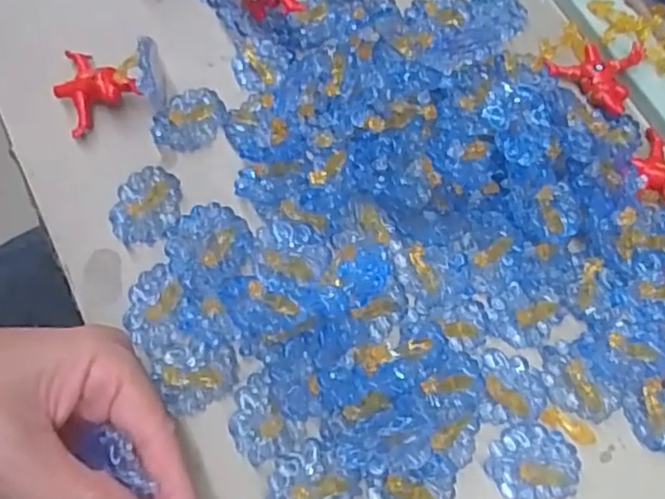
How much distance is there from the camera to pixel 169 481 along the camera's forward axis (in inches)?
8.99

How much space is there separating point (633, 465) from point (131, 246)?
0.243 metres

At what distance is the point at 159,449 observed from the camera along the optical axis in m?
0.231

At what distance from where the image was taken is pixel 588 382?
27.4 cm

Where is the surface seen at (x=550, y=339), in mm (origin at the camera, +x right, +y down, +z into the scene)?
(100, 41, 285)

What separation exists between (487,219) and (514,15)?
13.1 centimetres

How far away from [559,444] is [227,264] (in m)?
0.163

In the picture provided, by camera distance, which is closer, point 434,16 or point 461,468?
point 461,468

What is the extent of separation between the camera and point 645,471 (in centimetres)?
26.8

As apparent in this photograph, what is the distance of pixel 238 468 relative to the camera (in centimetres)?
27.3

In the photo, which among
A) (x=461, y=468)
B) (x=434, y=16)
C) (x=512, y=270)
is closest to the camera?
(x=461, y=468)

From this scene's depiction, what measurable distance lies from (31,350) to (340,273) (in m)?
0.120

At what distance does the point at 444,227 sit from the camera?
0.293m

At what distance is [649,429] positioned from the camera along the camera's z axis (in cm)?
26.7

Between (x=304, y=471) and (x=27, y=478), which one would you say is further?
(x=304, y=471)

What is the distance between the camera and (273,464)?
0.896 ft

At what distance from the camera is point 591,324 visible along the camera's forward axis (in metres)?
0.285

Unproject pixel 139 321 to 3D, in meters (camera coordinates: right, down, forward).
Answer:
(-0.084, 0.031, 0.291)

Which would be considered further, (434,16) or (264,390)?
(434,16)

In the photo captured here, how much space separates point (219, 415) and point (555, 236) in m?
0.166

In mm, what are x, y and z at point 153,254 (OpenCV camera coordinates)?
(-82, 2, 303)

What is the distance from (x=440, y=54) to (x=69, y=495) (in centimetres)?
23.1

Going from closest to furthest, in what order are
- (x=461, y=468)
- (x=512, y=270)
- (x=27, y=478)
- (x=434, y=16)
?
(x=27, y=478), (x=461, y=468), (x=512, y=270), (x=434, y=16)
